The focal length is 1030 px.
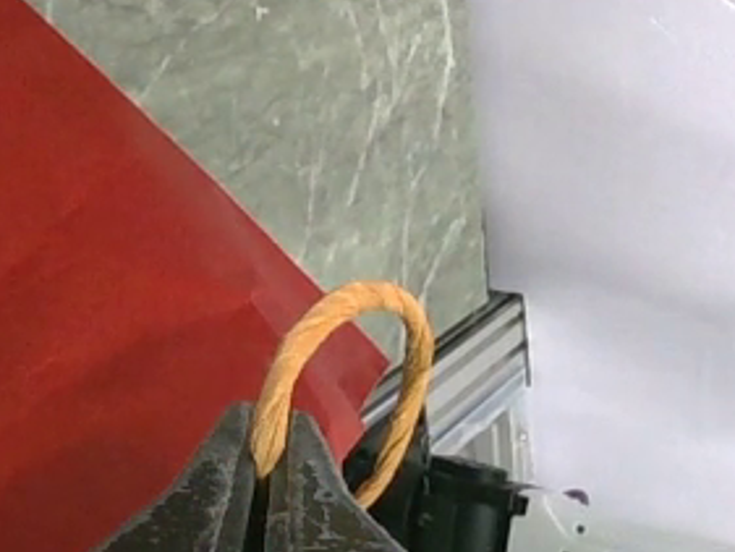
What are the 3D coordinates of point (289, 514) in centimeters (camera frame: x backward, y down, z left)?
(-10.0, 2.3, 0.8)

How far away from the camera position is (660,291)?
88.6 cm

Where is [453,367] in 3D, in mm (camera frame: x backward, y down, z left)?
(-865, 77, -72)

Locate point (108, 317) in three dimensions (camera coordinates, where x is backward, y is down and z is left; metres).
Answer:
(-0.214, 0.009, 0.055)

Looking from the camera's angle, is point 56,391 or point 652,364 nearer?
point 56,391

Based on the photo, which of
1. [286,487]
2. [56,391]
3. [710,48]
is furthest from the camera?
[710,48]

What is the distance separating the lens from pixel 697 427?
0.91 meters

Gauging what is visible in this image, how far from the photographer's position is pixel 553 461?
101.1 centimetres

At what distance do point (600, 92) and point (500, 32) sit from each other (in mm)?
99

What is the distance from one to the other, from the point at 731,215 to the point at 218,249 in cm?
67.9

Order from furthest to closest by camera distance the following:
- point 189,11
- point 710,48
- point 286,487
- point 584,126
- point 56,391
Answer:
point 584,126, point 710,48, point 189,11, point 56,391, point 286,487

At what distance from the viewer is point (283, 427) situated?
0.13 meters

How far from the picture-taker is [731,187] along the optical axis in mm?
823

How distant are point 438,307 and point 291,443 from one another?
72.1 centimetres

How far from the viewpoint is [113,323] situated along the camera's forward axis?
21.4 centimetres

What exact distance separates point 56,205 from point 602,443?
816 millimetres

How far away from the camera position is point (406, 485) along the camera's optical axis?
0.70 m

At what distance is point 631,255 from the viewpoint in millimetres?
888

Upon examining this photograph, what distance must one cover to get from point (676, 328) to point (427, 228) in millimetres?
243

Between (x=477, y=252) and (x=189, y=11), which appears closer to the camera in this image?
(x=189, y=11)

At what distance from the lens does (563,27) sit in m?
0.85
